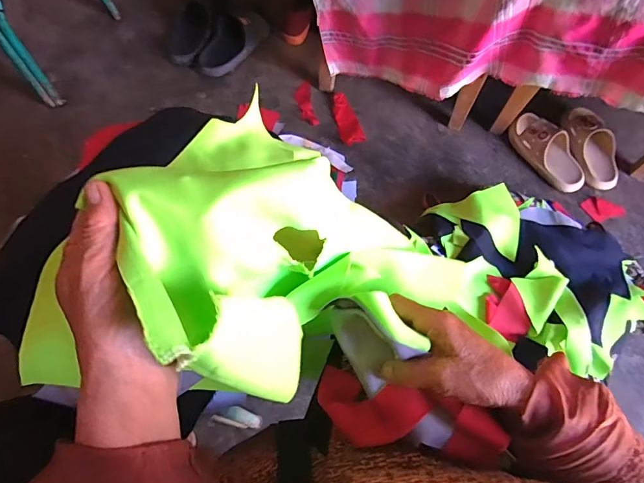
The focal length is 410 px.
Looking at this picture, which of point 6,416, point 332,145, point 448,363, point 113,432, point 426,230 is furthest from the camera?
point 332,145

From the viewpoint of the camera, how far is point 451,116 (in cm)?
99.4

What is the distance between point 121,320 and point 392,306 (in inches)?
7.93

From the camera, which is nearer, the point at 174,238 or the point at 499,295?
the point at 174,238

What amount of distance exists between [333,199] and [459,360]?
15.7 centimetres

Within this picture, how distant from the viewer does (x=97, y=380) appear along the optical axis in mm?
223

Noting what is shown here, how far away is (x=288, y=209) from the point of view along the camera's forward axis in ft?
0.976

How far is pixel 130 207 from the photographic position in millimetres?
240

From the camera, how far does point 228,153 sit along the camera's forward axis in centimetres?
46.1

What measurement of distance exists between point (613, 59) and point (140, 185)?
28.72 inches

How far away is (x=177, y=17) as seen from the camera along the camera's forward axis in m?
1.071

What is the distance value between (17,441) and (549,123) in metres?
1.107

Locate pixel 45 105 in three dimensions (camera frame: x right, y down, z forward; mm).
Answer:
(-699, -346, 1036)

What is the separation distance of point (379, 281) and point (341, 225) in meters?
0.070

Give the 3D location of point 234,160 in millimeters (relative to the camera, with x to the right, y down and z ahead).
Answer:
(-97, -90, 454)

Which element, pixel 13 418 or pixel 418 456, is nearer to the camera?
pixel 418 456

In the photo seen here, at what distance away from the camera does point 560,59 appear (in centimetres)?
66.6

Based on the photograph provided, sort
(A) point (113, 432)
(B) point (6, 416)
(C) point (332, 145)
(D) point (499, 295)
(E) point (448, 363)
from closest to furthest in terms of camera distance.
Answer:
(A) point (113, 432)
(E) point (448, 363)
(B) point (6, 416)
(D) point (499, 295)
(C) point (332, 145)

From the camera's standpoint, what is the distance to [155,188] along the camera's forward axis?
0.802ft

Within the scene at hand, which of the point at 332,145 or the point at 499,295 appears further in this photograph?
the point at 332,145

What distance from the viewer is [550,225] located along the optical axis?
2.786 ft

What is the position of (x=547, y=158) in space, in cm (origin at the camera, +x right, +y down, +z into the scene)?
(52.3, -19.4, 94.2)

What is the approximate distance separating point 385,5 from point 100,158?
597 millimetres
